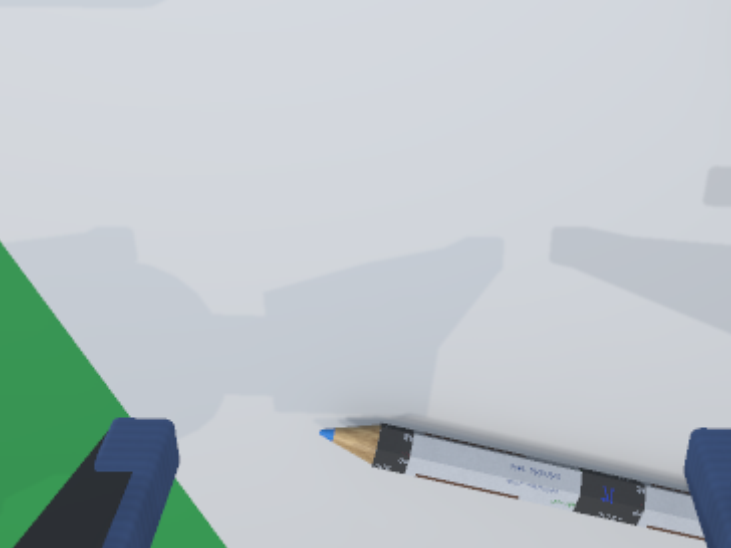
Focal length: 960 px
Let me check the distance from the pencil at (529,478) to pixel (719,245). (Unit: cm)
6.6 cm
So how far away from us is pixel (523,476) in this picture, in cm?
21.2 cm
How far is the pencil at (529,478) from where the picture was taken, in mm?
212 mm
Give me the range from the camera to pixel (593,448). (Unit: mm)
217 mm
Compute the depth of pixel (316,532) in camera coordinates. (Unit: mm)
240 mm
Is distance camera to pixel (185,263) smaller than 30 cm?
Yes
